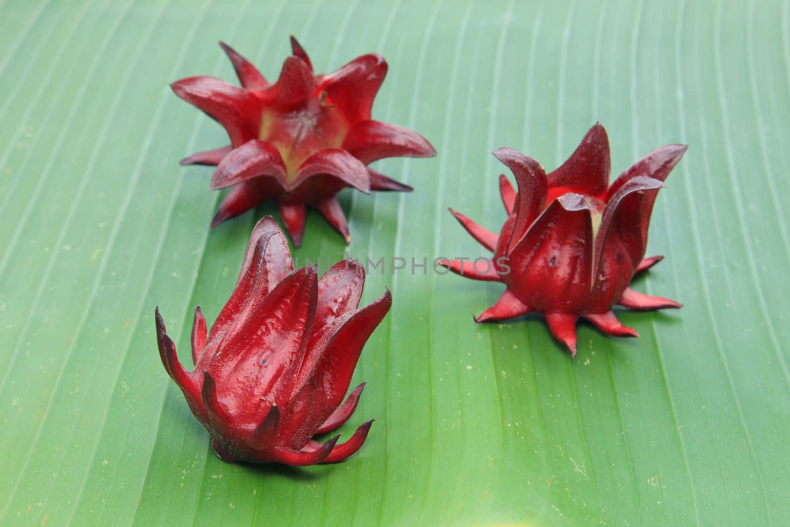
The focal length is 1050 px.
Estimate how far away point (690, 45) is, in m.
0.281
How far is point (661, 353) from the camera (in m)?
0.213
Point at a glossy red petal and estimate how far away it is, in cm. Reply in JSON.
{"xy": [268, 344], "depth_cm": 17.6}
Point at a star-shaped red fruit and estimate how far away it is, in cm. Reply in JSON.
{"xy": [279, 358], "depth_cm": 17.5}
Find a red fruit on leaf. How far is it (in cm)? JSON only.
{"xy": [298, 137], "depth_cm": 22.2}
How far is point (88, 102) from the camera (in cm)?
25.9
